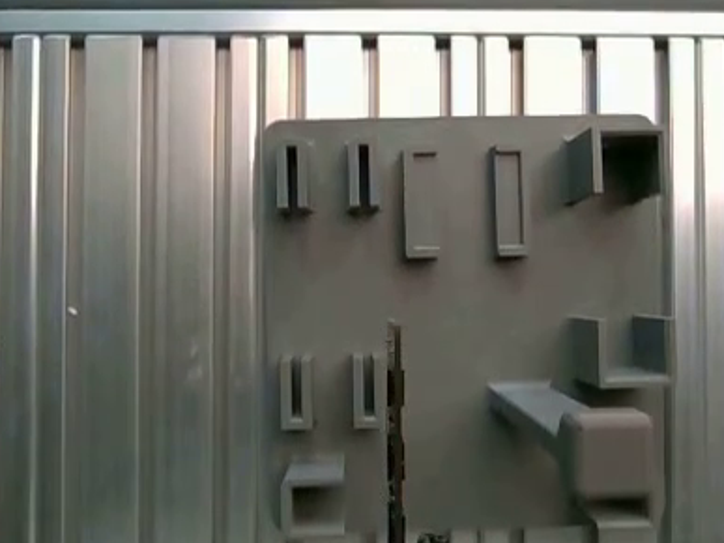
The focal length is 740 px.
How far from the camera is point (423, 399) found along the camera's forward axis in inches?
15.37

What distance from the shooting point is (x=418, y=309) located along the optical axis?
391 mm

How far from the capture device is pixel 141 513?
391 mm

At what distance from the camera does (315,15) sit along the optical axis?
400 mm

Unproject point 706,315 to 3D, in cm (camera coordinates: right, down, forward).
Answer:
(18.5, 2.4, 40.0)

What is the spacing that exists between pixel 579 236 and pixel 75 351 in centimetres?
27.4

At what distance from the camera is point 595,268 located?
394 millimetres

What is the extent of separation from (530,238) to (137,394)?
0.734 feet

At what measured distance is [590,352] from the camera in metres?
0.365

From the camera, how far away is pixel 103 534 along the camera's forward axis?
1.280 ft

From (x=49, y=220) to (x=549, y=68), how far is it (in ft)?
0.921

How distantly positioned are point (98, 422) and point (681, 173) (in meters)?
0.340

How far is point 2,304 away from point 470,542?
28.0cm

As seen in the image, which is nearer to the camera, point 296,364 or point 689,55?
point 296,364

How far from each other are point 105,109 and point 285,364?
16.9 cm

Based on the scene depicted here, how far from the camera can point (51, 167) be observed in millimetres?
394

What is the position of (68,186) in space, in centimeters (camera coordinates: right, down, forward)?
(-15.8, -4.6, 39.5)

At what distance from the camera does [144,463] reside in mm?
391

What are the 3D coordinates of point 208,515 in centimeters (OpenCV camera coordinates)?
(-8.2, 13.0, 39.1)
